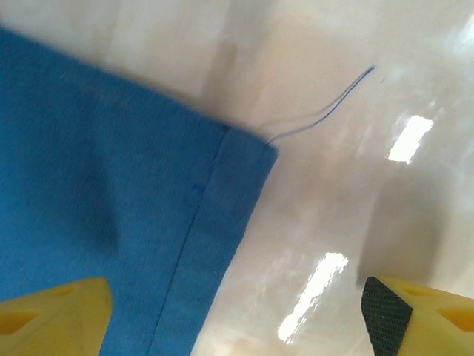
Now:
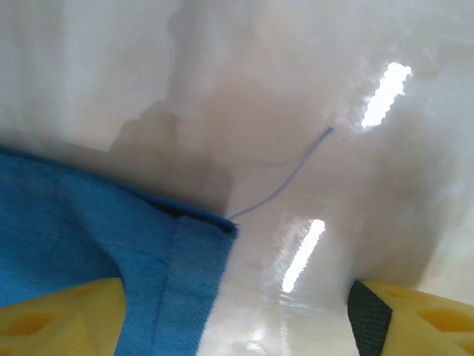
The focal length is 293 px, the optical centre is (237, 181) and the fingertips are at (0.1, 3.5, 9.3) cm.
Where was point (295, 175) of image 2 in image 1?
[332, 110]
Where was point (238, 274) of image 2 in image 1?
[265, 218]
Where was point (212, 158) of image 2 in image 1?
[262, 89]
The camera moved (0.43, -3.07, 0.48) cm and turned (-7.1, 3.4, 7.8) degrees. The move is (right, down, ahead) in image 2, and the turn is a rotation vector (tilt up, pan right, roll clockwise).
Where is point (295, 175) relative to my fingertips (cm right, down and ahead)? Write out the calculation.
Match in image 1: (332, 110)
Lens distortion: small
Without the rotation = (332, 110) rotated by (7.1, -3.4, -7.8) degrees = (303, 60)
Shift in y = 60 - 175 = -115 px
Pixels from centre = 60 - 181 = -121 px
Depth = (focal length * move down - pixels from centre * move ahead) / shift = (293 * (-3.07) - (-121) * 0.48) / (-115) = (-899.51 - (-58.08)) / (-115) = -841.43 / (-115) = 7.3 cm
Right of the camera = (x - centre x) * depth / focal length = (295 - 237) * 7.3 / 293 = 1.4 cm
Down from the camera = (y - centre y) * depth / focal length = (175 - 181) * 7.3 / 293 = -0.1 cm
Offset = (right, down, depth) - fingertips = (1.4, -0.1, 7.3) - (0.1, 3.5, 9.3) = (1.3, -3.6, -2.0) cm
Between the fingers? no
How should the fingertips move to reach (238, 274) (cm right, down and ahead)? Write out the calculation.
Match in image 1: (265, 218)
Lens distortion: small
Without the rotation = (265, 218) rotated by (7.1, -3.4, -7.8) degrees = (250, 179)
Shift in y = 179 - 274 = -95 px
Pixels from centre = 179 - 181 = -2 px
Depth = (focal length * move down - pixels from centre * move ahead) / shift = (293 * (-3.07) - (-2) * 0.48) / (-95) = (-899.51 - (-0.96)) / (-95) = -898.55 / (-95) = 9.5 cm
Right of the camera = (x - centre x) * depth / focal length = (238 - 237) * 9.5 / 293 = 0.0 cm
Down from the camera = (y - centre y) * depth / focal length = (274 - 181) * 9.5 / 293 = 3.0 cm
Offset = (right, down, depth) - fingertips = (0.0, 3.0, 9.5) - (0.1, 3.5, 9.3) = (-0.1, -0.5, 0.2) cm
Between the fingers? yes
